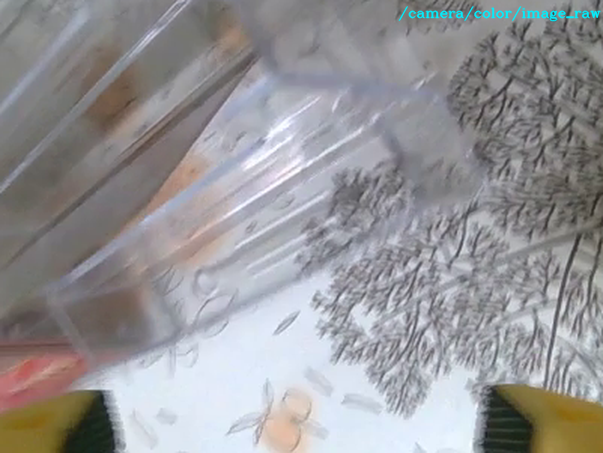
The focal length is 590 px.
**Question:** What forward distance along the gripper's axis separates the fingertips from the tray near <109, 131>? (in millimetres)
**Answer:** Projected onto the approach axis, the distance from the fingertips to the tray near <109, 131> comes to 89 mm.

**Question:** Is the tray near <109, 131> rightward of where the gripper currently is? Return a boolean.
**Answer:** false

